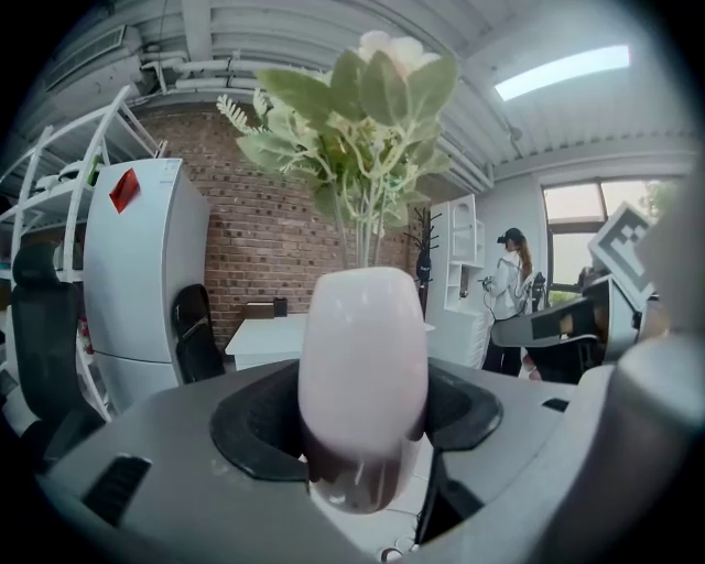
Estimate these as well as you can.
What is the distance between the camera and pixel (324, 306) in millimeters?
70 millimeters
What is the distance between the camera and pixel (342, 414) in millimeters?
53 millimeters
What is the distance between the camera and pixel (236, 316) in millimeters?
1047 millimeters
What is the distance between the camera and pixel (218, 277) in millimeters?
977 millimeters
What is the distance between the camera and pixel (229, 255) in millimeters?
1003 millimeters
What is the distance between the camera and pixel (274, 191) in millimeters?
1103 millimeters
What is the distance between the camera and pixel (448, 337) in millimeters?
1518 millimeters
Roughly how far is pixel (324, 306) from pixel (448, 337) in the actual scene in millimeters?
1835 millimeters
